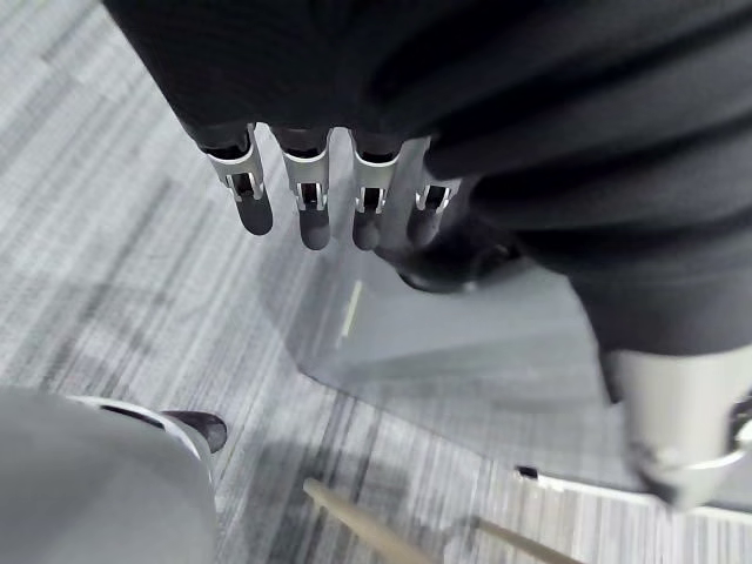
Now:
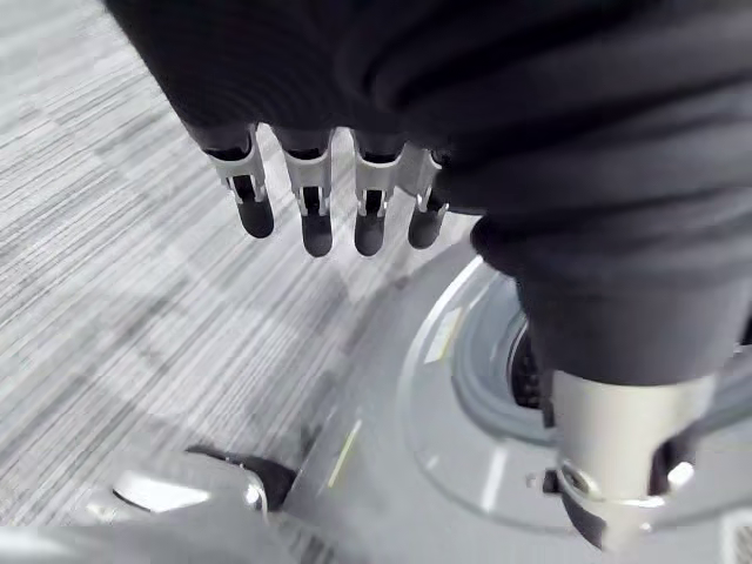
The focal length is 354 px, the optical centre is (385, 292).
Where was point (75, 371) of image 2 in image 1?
[69, 263]
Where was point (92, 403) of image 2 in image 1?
[95, 289]
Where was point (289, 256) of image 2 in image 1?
hidden
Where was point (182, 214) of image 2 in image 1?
[122, 100]
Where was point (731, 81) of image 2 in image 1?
on the gripper
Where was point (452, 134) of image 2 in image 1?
on the gripper
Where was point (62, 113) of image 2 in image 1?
out of view
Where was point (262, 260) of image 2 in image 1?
hidden
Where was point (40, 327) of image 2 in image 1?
[20, 226]
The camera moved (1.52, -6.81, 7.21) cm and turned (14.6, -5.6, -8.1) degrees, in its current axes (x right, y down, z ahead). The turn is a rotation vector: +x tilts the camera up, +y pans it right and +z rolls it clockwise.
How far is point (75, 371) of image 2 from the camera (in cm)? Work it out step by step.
Same point in image 1: (69, 263)
Lens distortion: small
Corrected for the turn = (69, 263) rotated by (-14.6, 5.6, 8.1) degrees = (128, 314)
Shift in y = 314 - 371 = -57 px
Pixels from centre = 314 - 292 = 22 px
Depth = (focal length * move down - pixels from centre * move ahead) / shift = (354 * (-6.81) - 22 * 7.21) / (-57) = (-2410.74 - 158.62) / (-57) = -2569.36 / (-57) = 45.1 cm
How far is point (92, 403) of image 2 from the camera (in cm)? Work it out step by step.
Same point in image 1: (95, 289)
Lens distortion: small
Corrected for the turn = (95, 289) rotated by (-14.6, 5.6, 8.1) degrees = (142, 341)
Shift in y = 341 - 403 = -62 px
Pixels from centre = 341 - 292 = 49 px
Depth = (focal length * move down - pixels from centre * move ahead) / shift = (354 * (-6.81) - 49 * 7.21) / (-62) = (-2410.74 - 353.29) / (-62) = -2764.03 / (-62) = 44.6 cm
